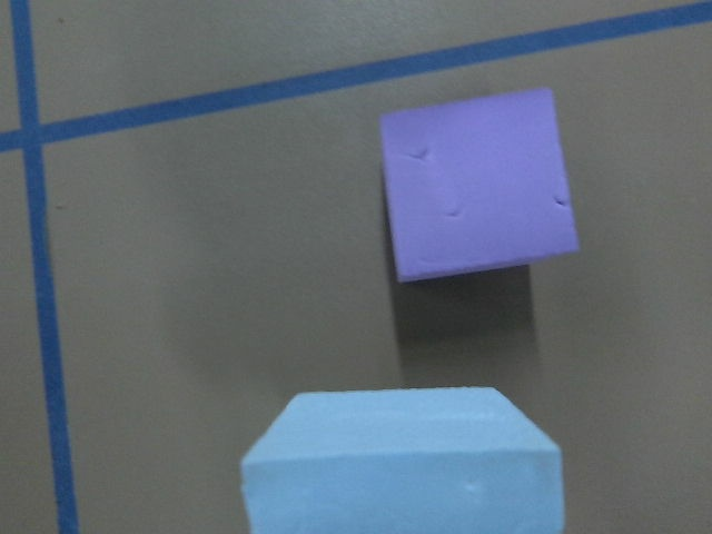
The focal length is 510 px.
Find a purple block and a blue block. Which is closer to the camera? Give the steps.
Purple block: at (478, 188), depth ≈ 17.9 cm
Blue block: at (451, 461), depth ≈ 9.9 cm
Compare the depths: 9.9 < 17.9
Closer to the camera: blue block
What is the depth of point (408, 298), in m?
0.237
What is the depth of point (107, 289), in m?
0.247
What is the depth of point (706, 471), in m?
0.224
